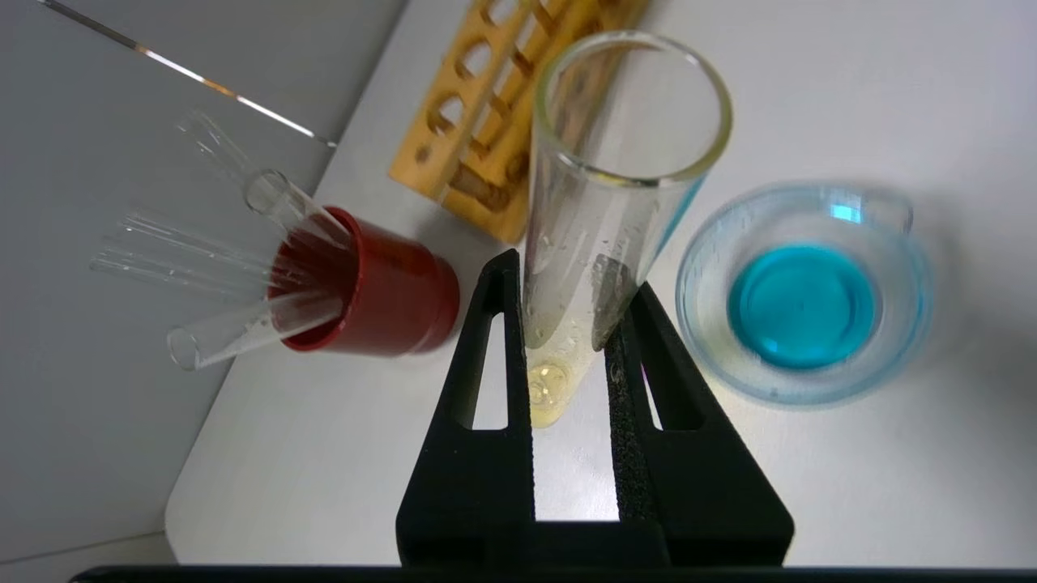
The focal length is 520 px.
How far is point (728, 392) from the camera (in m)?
0.25
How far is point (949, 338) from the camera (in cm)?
20.7
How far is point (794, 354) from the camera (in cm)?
23.5
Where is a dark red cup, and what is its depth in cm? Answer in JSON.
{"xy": [394, 282], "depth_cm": 28.8}
